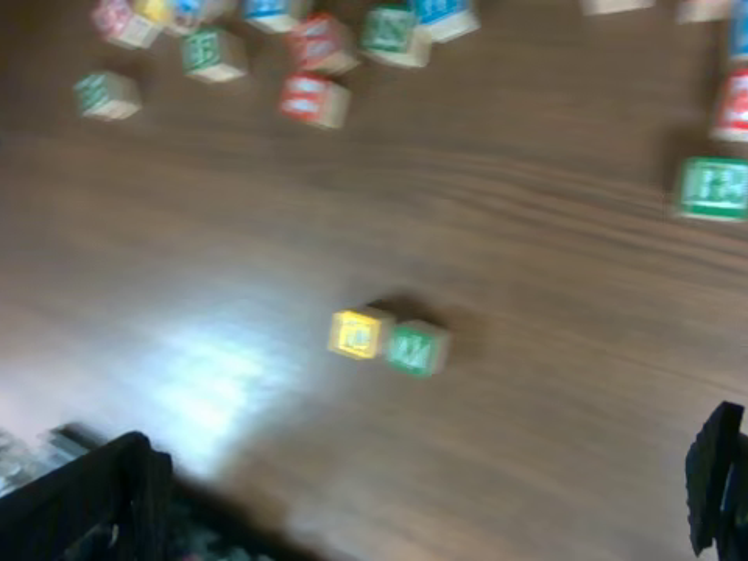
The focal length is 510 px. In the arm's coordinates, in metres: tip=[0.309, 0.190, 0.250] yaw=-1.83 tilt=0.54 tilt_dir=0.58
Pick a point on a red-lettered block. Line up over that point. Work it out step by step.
Red-lettered block: pixel (315, 98)
Where the gripper would land: (566, 306)
Offset right in the picture ≈ -0.176 m
Offset up in the picture ≈ 0.145 m
Picture right, in the arm's axes = (cos(yaw), sin(yaw)) = (cos(-1.83), sin(-1.83)) = (-0.256, -0.967)
Picture up, in the arm's axes = (-sin(yaw), cos(yaw)) = (0.967, -0.256)
Move = offset right · picture right + offset up · picture up = -0.176 · (-0.256, -0.967) + 0.145 · (0.967, -0.256) = (0.185, 0.133) m
Goal = tip + move = (0.309, 0.190) + (0.185, 0.133) = (0.494, 0.323) m
Length of the move = √(0.185² + 0.133²) = 0.228 m
Lined up before moving (within 0.02 m)? 0.228 ≥ 0.02, so no
